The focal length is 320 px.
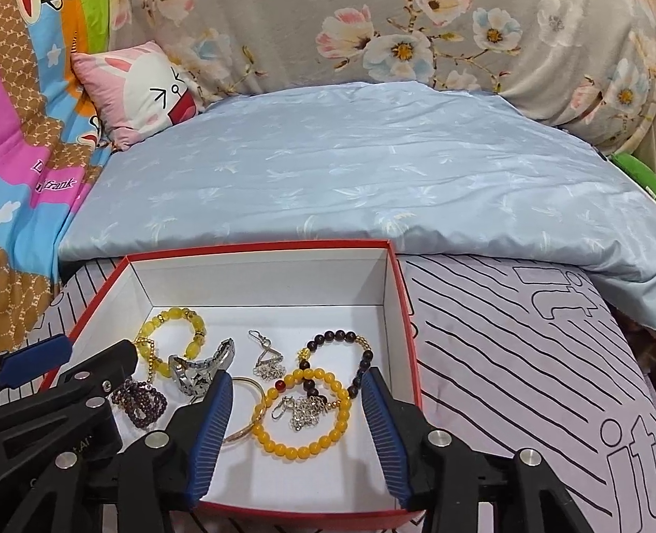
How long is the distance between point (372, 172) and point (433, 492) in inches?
15.65

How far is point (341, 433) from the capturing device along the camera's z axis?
0.586ft

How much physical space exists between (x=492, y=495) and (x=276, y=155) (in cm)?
50.3

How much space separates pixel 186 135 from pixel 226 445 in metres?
0.712

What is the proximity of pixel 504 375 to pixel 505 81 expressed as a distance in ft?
3.392

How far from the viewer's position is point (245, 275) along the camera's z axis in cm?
25.7

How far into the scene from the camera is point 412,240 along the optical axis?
30.9 centimetres

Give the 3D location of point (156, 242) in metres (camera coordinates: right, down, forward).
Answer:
(-0.191, -0.031, 0.323)

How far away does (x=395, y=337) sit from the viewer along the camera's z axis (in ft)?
0.672

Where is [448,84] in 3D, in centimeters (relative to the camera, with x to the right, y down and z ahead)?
(40.6, -60.6, 88.6)

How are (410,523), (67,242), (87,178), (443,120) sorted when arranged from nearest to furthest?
(410,523), (67,242), (87,178), (443,120)

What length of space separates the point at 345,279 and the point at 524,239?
0.210 meters

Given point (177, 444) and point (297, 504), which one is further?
point (297, 504)

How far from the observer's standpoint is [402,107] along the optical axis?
0.748 meters

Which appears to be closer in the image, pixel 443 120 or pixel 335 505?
pixel 335 505

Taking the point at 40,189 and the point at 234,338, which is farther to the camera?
the point at 40,189

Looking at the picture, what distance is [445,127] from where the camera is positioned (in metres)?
0.629

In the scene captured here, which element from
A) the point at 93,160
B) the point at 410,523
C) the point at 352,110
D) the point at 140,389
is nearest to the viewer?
the point at 410,523

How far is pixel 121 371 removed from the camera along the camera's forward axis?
12.3 centimetres

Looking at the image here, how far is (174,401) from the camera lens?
20.1cm

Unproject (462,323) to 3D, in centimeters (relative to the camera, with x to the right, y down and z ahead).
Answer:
(11.2, 4.5, 24.7)

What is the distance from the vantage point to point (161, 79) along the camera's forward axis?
740mm

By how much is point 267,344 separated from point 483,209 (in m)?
0.278
